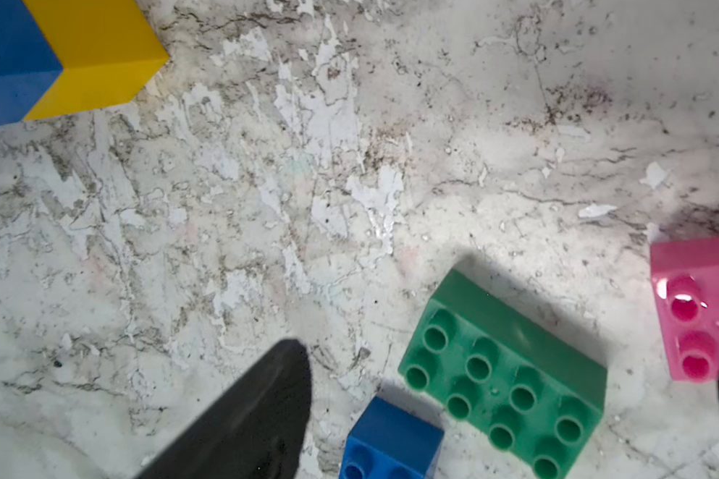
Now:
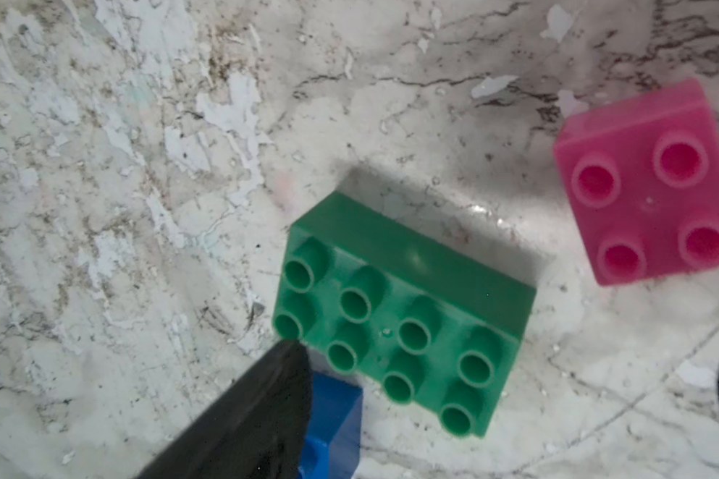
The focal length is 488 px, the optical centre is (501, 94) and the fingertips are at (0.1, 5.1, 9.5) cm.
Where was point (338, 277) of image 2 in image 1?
[462, 343]
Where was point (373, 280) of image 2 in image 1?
[491, 349]
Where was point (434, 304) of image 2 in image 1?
[537, 374]
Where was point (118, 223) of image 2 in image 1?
[251, 265]
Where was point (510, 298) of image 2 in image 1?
[592, 375]
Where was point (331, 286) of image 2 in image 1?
[455, 349]
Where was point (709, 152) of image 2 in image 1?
out of view
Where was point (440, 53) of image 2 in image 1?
[558, 180]
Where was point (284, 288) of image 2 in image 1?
[417, 346]
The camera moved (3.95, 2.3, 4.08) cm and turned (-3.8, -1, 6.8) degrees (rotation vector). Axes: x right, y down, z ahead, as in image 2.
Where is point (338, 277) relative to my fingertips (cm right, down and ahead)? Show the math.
In image 1: (462, 343)
Lens distortion: small
With the camera's turn undone = (462, 343) rotated by (3.8, 1, -6.8) degrees = (499, 306)
Parallax in x = 499 - 338 = 161 px
Pixels from centre = 499 - 501 = -2 px
Depth = (focal length * move right - pixels from centre * move ahead) / parallax = (488 * 3.95 - (-2) * 4.08) / 161 = (1927.6 - (-8.16)) / 161 = 1935.76 / 161 = 12.0 cm
Right of the camera ≈ -4.0 cm
Down from the camera ≈ 4.2 cm
Offset = (right, down, depth) - fingertips = (-4.0, 4.2, 12.0) - (0.1, 5.1, 9.5) = (-4.1, -0.9, 2.5) cm
Would the fingertips close on that exact spot? no
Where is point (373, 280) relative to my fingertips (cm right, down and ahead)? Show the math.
In image 1: (491, 349)
Lens distortion: small
With the camera's turn undone = (491, 349) rotated by (3.8, 1, -6.8) degrees = (527, 308)
Parallax in x = 527 - 373 = 154 px
Pixels from centre = 527 - 501 = 26 px
Depth = (focal length * move right - pixels from centre * move ahead) / parallax = (488 * 3.95 - 26 * 4.08) / 154 = (1927.6 - 106.08) / 154 = 1821.52 / 154 = 11.8 cm
Right of the camera ≈ -3.1 cm
Down from the camera ≈ 4.2 cm
Offset = (right, down, depth) - fingertips = (-3.1, 4.2, 11.8) - (0.1, 5.1, 9.5) = (-3.2, -0.9, 2.3) cm
Would the fingertips close on that exact spot? no
